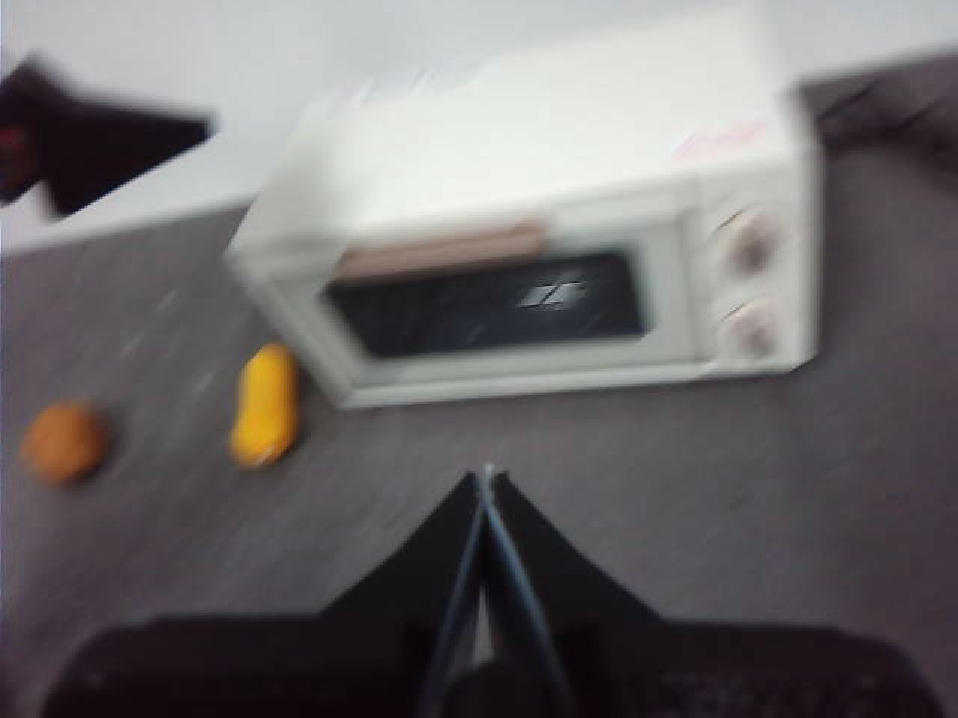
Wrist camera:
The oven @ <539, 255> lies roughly 11 inches from the fingertips.
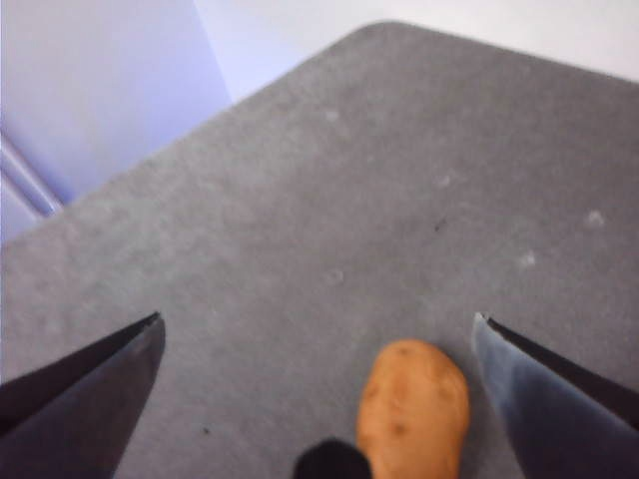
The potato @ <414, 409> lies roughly 6 inches from the fingertips.
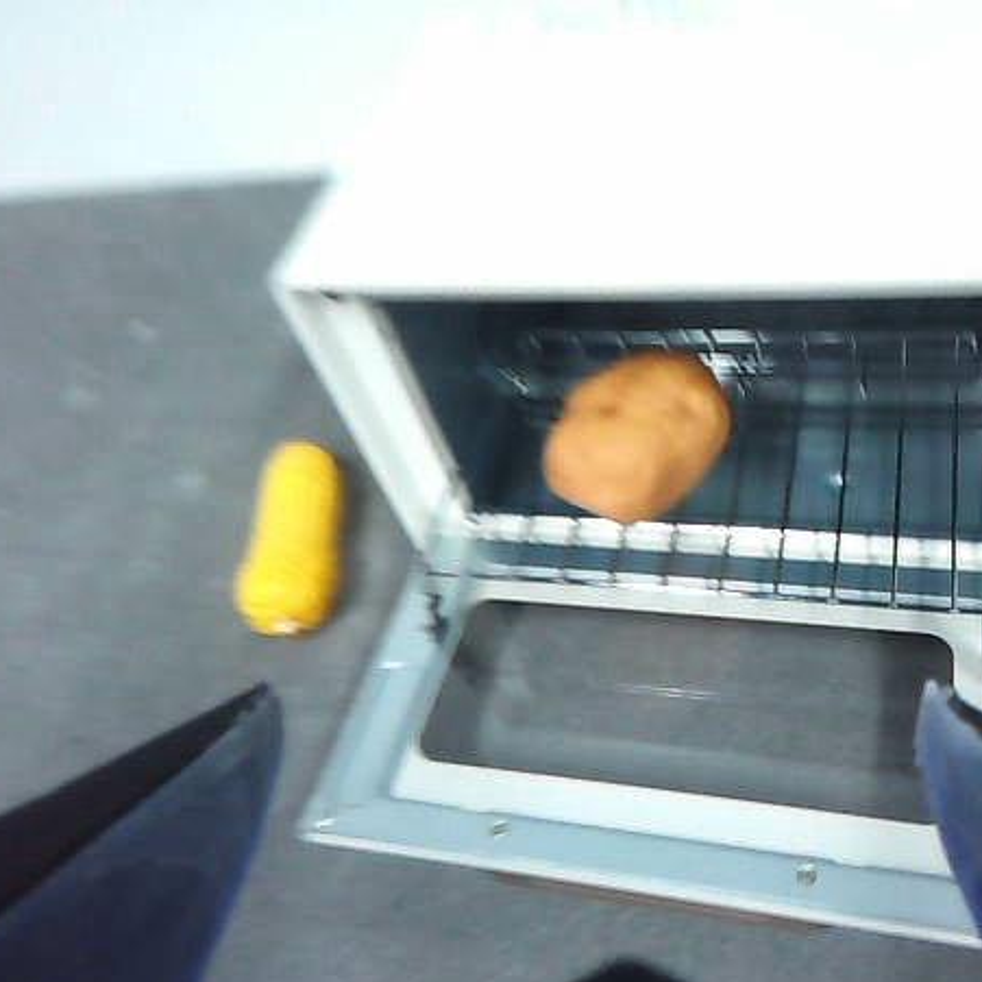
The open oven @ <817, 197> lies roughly 11 inches from the fingertips.
